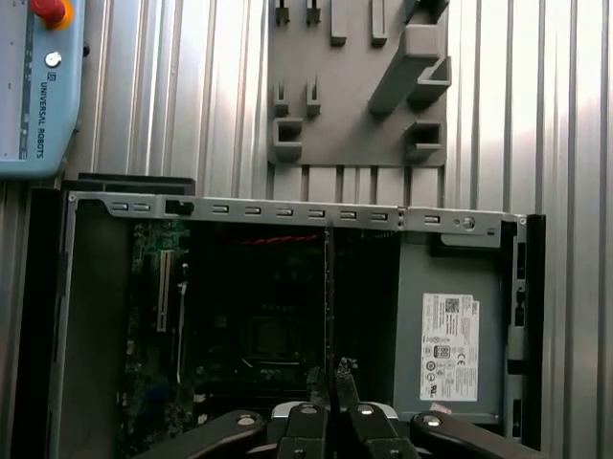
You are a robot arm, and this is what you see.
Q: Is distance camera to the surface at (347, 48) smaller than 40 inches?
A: Yes.
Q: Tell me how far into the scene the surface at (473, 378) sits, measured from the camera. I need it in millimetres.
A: Maybe 276 millimetres.
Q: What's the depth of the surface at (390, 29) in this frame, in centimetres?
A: Roughly 44.1 centimetres.
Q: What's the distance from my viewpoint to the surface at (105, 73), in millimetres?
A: Looks like 436 millimetres.
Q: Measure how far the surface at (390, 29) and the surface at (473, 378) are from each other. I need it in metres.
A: Estimated: 0.385 metres.
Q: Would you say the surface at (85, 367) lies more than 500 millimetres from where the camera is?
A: No.
